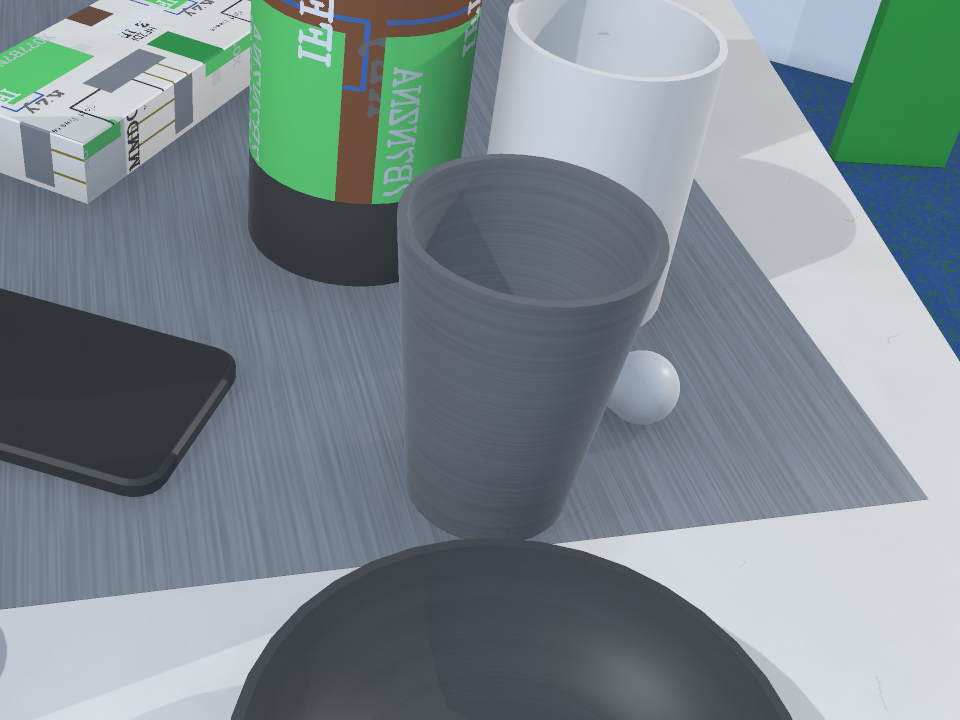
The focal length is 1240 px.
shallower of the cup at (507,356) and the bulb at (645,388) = the cup
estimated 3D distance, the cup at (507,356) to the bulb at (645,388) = 11.3 cm
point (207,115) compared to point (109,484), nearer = point (109,484)
